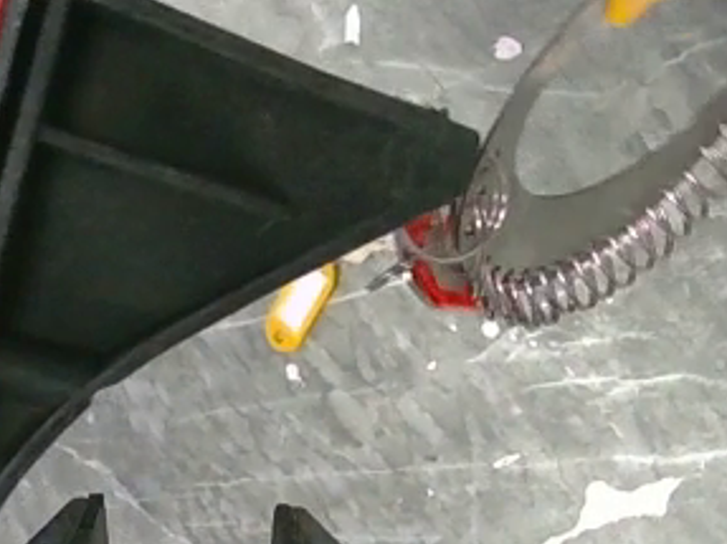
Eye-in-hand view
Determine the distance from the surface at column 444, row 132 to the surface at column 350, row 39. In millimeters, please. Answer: 269 millimeters.
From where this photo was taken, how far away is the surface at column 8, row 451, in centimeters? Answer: 15.7 centimeters.
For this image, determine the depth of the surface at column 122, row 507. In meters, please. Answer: 0.494 meters.
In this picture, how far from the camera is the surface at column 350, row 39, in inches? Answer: 17.4 inches.
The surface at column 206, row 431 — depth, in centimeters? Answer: 47.0 centimeters.
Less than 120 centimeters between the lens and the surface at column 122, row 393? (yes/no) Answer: Yes.
